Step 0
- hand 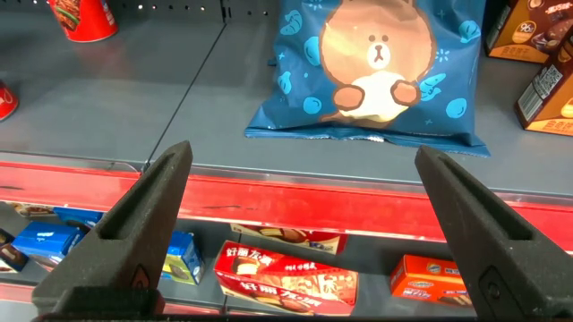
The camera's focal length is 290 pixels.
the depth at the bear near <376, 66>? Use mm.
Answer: Around 204 mm
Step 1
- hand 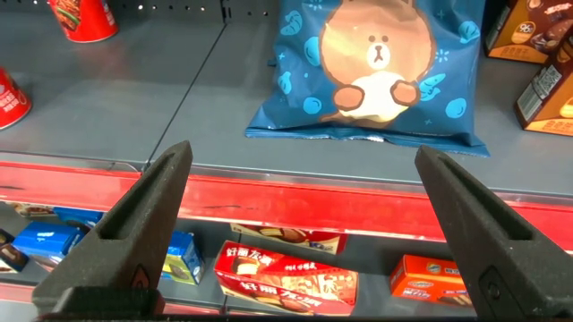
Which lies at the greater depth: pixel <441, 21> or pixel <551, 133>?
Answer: Pixel <551, 133>
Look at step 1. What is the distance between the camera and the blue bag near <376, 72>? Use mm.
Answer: Around 205 mm
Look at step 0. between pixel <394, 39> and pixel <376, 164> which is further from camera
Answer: Pixel <376, 164>
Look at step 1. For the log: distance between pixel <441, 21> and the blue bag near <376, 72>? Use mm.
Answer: Around 56 mm
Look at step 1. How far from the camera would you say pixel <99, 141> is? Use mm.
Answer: Around 252 mm
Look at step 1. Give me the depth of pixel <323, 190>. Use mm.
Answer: Around 223 mm
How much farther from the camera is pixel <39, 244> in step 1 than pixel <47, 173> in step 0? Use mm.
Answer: 235 mm
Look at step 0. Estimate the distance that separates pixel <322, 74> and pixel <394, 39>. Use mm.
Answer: Around 53 mm
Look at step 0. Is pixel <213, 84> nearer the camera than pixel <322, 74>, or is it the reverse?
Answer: Pixel <322, 74>
